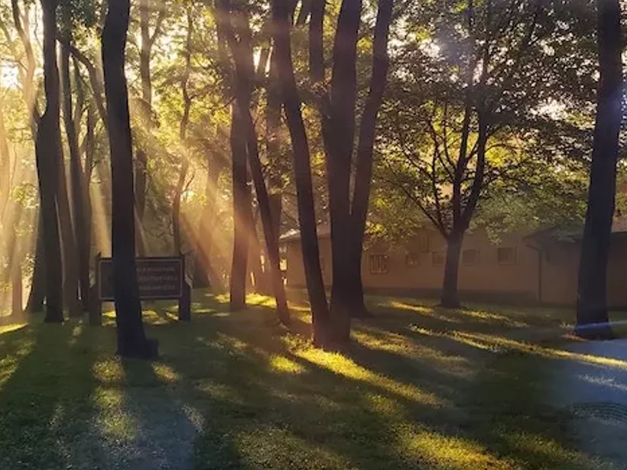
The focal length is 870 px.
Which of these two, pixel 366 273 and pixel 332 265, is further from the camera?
pixel 366 273

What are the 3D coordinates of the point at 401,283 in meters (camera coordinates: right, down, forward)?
(3.95, 2.19, 40.10)

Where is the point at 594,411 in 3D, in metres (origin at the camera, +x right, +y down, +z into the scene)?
(2.63, 1.66, 8.45)

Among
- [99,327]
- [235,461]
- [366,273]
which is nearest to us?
[235,461]

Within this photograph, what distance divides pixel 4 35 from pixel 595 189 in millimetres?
21075

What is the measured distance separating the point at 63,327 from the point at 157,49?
46.2 feet

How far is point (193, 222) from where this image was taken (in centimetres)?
4685

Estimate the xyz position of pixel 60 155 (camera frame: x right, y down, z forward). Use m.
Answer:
(-7.29, -2.30, 24.75)

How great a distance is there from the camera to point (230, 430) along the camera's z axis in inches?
312

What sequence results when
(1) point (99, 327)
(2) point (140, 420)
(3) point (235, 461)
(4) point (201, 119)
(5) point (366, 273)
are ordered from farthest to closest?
(5) point (366, 273) > (4) point (201, 119) > (1) point (99, 327) > (2) point (140, 420) > (3) point (235, 461)

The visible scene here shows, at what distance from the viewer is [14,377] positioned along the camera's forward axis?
457 inches

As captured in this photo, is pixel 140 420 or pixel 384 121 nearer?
pixel 140 420

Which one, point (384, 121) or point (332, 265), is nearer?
point (332, 265)

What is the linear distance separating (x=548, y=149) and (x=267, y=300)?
1047 centimetres

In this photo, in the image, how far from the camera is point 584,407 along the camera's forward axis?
866 centimetres

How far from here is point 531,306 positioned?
28649 millimetres

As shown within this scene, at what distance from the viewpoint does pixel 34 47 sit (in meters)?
28.7

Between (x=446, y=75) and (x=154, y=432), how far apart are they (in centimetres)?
1840

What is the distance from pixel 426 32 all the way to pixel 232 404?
16.9m

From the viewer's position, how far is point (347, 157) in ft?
46.4

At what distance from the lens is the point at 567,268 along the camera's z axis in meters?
30.6

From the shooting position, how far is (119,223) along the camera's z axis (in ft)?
42.9

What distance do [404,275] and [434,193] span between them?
42.1 feet
